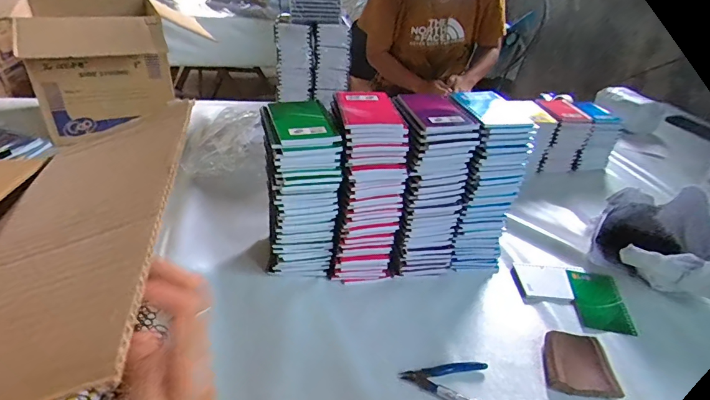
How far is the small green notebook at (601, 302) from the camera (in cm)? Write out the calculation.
Opposite edges: (566, 270), (637, 335)
Physical size ≈ 16.1 cm
Size in pixels = √((637 − 566)² + (335 − 270)²) = 96 px
Focal length ≈ 410 px
Distance = focal length × physical size ÷ size in pixels = 410 × 16.1 ÷ 96 = 68.8 cm
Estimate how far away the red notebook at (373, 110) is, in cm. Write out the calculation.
Opposite edges: (338, 113), (398, 111)
Physical size ≈ 8.9 cm
Size in pixels = √((398 − 338)² + (113 − 111)²) = 60 px
Distance = focal length × physical size ÷ size in pixels = 410 × 8.9 ÷ 60 = 60.8 cm
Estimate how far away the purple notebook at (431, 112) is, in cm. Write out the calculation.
Opposite edges: (393, 99), (479, 129)
Physical size ≈ 13.5 cm
Size in pixels = √((479 − 393)² + (129 − 99)²) = 91 px
Distance = focal length × physical size ÷ size in pixels = 410 × 13.5 ÷ 91 = 60.8 cm
